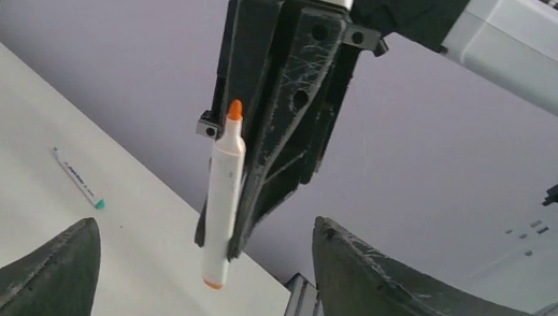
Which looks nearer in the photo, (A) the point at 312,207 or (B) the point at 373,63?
(B) the point at 373,63

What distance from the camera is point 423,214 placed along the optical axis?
28.87 inches

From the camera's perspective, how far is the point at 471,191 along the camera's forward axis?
715 mm

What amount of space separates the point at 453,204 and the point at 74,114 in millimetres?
596

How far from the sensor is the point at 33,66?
2.540 feet

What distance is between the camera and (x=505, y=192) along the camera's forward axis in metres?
0.708

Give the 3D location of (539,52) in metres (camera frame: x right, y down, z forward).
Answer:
(0.163, -0.067, 0.321)

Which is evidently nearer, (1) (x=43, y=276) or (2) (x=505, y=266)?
(1) (x=43, y=276)

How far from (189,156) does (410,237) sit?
37.3 centimetres

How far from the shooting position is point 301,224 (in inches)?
30.06

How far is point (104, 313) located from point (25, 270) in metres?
0.386

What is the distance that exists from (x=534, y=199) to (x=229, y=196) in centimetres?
63.8

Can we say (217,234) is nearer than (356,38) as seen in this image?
Yes

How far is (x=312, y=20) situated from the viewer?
0.221 meters

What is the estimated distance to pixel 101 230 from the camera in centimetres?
53.1

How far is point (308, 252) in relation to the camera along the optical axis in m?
0.773

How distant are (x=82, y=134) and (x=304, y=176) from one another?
19.91 inches

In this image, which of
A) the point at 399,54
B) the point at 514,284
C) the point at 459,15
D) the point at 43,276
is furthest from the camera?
the point at 399,54

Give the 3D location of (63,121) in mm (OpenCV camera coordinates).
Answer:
(-326, -55, 663)

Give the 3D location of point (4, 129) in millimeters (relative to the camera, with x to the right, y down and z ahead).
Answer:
(-353, -38, 551)

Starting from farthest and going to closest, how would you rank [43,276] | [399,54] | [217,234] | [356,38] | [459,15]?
[399,54], [459,15], [356,38], [217,234], [43,276]

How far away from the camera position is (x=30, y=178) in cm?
51.4

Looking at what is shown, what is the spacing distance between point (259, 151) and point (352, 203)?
0.543m
